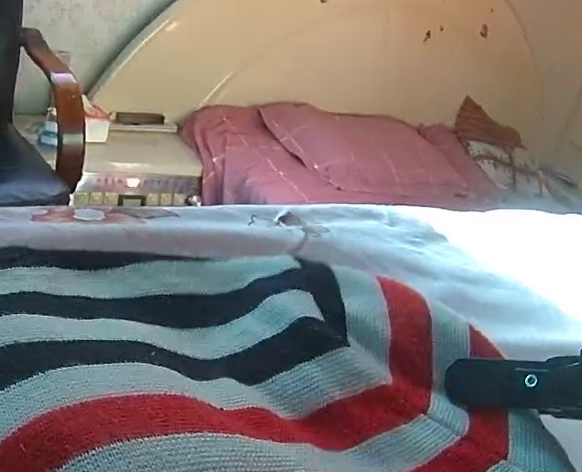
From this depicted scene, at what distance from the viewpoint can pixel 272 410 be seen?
20.8cm

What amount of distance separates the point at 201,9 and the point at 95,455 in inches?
62.05

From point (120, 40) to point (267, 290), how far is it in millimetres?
1442

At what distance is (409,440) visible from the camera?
0.220 m

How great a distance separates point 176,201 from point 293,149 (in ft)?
1.194

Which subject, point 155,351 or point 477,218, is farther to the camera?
point 477,218

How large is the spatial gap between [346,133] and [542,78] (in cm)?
115.9

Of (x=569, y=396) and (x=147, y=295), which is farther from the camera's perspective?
(x=147, y=295)

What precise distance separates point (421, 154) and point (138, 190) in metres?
0.932

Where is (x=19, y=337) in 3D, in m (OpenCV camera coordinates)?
(-0.085, 0.030, 0.183)

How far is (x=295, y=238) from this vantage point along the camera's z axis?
40.5 centimetres

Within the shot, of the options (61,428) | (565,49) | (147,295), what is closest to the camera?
(61,428)

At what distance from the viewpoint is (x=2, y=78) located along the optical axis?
127.0 cm

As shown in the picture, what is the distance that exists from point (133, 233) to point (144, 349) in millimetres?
139

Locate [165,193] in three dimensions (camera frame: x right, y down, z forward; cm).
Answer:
(-29.0, -10.3, 147.0)

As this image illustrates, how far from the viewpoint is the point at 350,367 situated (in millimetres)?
243

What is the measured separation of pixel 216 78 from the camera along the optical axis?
5.562 feet

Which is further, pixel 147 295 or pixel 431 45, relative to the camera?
pixel 431 45

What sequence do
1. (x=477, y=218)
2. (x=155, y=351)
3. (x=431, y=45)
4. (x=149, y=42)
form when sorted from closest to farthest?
(x=155, y=351)
(x=477, y=218)
(x=149, y=42)
(x=431, y=45)

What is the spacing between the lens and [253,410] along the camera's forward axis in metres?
0.199

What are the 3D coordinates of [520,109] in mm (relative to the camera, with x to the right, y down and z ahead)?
(957, -551, 2464)

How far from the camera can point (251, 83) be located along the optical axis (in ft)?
5.749

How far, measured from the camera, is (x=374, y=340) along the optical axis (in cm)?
27.0
